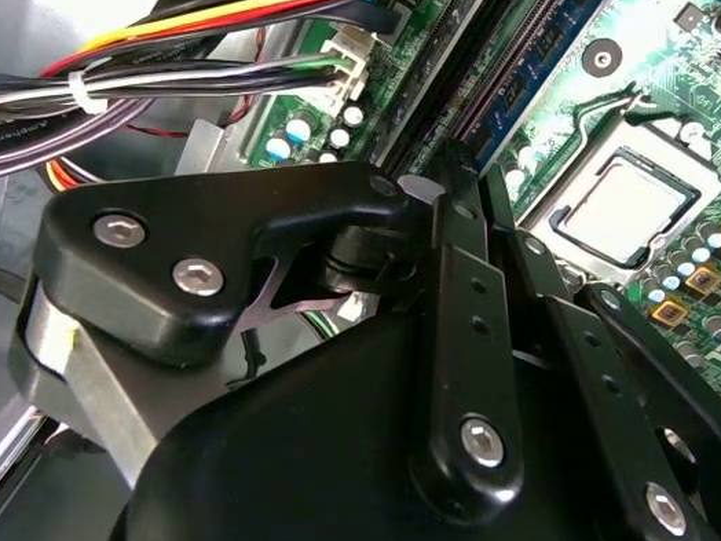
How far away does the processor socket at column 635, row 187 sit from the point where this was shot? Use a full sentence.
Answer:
From the viewpoint of this photo, the processor socket at column 635, row 187 is 18.1 cm away.
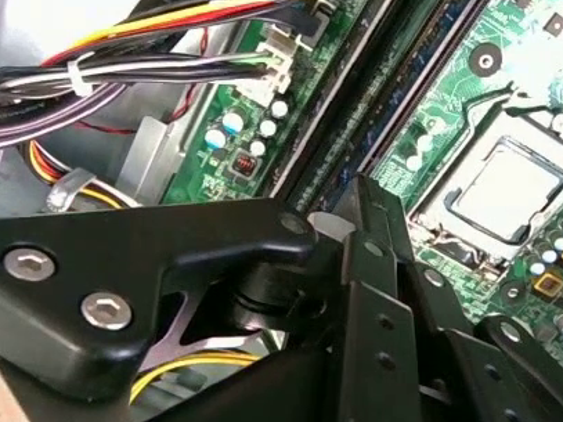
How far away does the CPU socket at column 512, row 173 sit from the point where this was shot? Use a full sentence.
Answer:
From the viewpoint of this photo, the CPU socket at column 512, row 173 is 21.6 cm away.
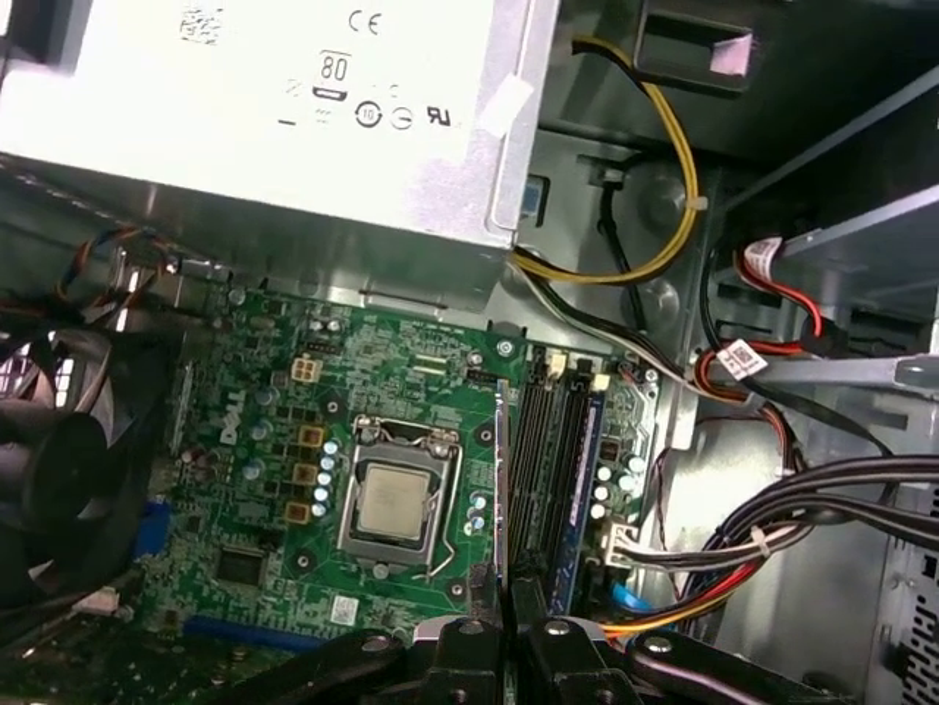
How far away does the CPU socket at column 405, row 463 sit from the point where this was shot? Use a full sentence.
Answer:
From the viewpoint of this photo, the CPU socket at column 405, row 463 is 27.6 cm away.
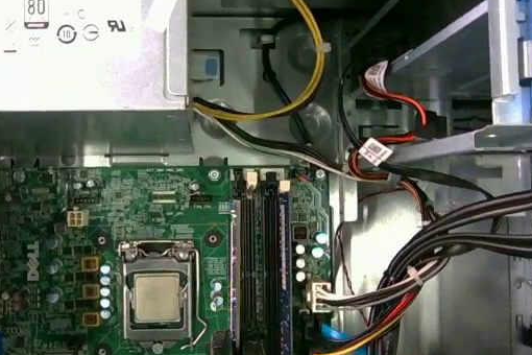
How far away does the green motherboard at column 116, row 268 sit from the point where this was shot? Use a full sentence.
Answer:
From the viewpoint of this photo, the green motherboard at column 116, row 268 is 27.9 cm away.
